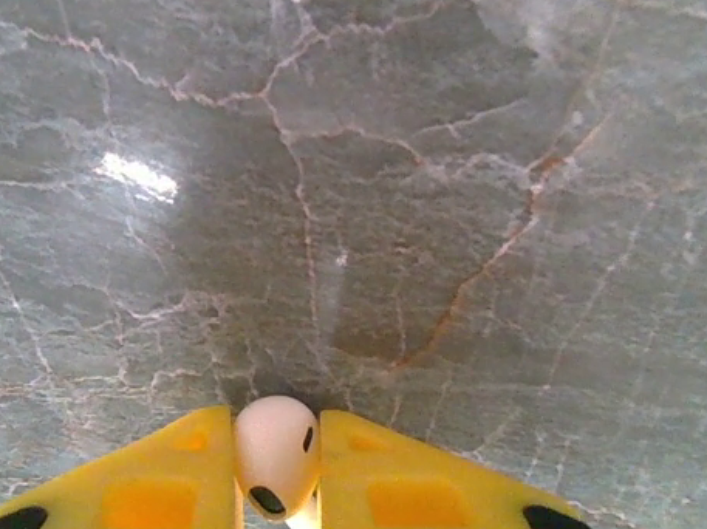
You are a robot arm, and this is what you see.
| camera depth of the white earbud seen at (276, 447) (centimetres) | 8.4 |
| the white earbud seen at (276, 447) lateral offset (centimetres; positive means right) | -0.1 |
